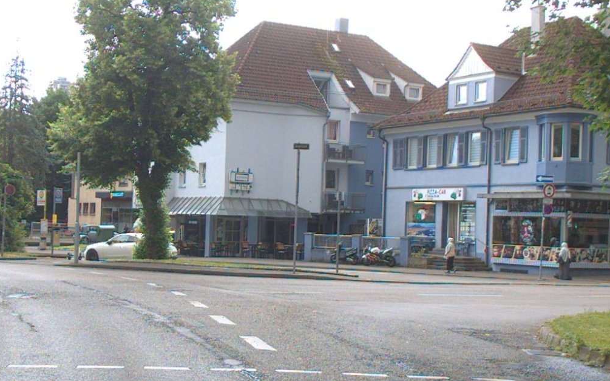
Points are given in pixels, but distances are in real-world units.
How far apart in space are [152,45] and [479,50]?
22.1 meters

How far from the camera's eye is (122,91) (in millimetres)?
39691

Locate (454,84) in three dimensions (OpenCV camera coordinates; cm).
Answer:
(766, -525, 5177)

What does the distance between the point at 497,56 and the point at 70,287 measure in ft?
110

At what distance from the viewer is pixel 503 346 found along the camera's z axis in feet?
46.0

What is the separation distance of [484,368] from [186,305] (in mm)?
8014

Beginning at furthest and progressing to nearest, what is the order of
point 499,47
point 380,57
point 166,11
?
point 380,57 > point 499,47 > point 166,11

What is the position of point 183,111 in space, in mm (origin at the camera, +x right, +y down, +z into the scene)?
(-4854, -3008, 38897)

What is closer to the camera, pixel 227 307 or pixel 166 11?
pixel 227 307

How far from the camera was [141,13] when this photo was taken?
112 feet

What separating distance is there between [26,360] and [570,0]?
37.1 feet

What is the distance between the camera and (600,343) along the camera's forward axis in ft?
43.3

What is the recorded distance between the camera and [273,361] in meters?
10.9

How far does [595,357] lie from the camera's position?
12.9 metres

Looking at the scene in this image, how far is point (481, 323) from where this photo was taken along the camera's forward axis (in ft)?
59.0

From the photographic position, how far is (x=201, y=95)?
38013 millimetres

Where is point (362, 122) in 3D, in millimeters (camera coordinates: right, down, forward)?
(3553, -4045, 61784)

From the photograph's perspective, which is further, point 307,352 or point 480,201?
point 480,201

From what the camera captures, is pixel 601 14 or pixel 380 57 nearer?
pixel 601 14

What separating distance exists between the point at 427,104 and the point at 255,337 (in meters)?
42.6

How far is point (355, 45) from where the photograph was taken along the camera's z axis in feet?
220

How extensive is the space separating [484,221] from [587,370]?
123 ft

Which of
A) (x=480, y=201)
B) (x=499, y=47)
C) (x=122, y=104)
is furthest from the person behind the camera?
(x=499, y=47)
